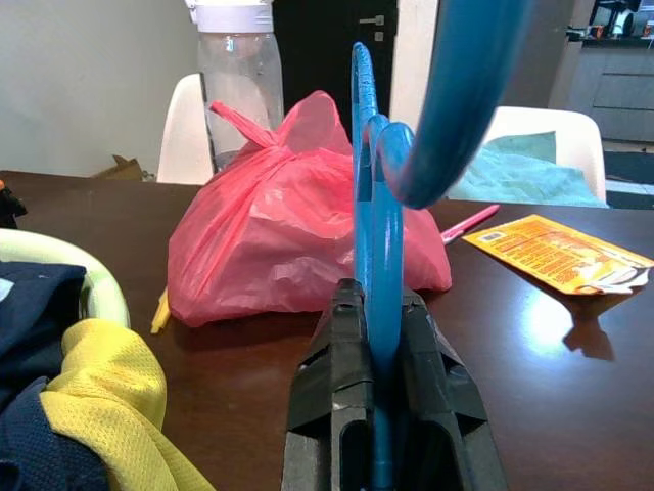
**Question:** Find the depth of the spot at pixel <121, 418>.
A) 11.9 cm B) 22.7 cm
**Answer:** A

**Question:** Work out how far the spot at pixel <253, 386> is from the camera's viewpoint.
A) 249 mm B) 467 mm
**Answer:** A

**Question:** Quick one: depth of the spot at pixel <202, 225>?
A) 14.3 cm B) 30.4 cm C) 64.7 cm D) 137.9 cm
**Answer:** B

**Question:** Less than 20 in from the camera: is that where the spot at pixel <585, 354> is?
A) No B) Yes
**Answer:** B

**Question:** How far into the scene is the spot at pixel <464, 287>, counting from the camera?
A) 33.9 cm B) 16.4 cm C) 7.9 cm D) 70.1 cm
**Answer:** A

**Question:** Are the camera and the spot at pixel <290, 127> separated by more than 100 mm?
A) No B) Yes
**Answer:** B

